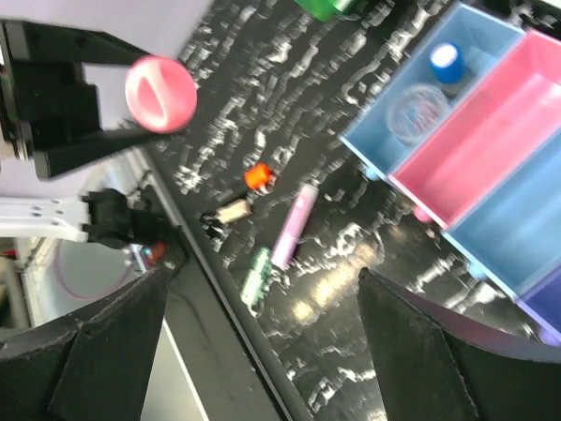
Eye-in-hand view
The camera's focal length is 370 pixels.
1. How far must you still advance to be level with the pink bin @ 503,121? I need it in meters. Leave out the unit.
0.240
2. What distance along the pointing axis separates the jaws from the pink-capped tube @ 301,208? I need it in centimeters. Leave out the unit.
25.6
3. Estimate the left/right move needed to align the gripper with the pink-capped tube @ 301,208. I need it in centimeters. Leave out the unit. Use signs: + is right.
5.2
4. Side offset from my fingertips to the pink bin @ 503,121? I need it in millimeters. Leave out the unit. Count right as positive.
245
